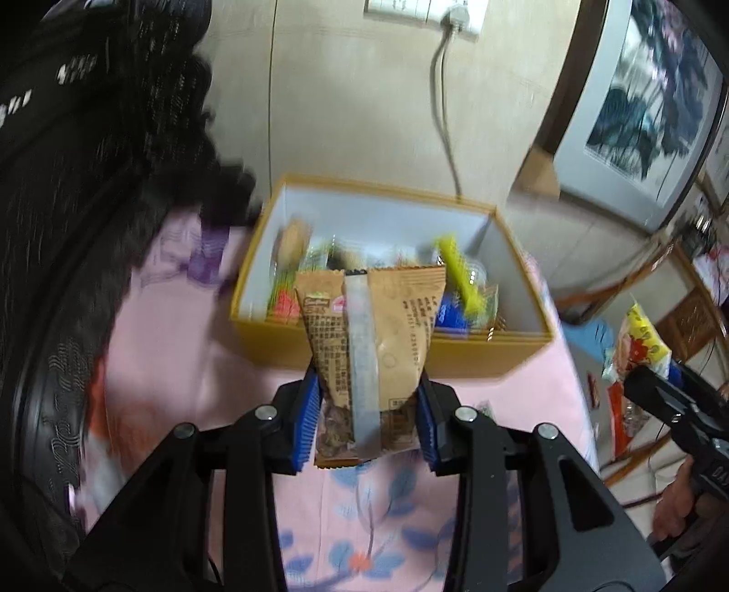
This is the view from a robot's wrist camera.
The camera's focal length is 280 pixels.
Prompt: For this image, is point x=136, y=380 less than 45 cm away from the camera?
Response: yes

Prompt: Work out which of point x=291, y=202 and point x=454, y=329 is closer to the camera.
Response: Going with point x=454, y=329.

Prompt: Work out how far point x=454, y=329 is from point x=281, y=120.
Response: Best guess: 41 cm.

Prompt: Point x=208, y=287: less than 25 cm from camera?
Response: no

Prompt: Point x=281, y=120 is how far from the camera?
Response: Somewhere near 38 cm.

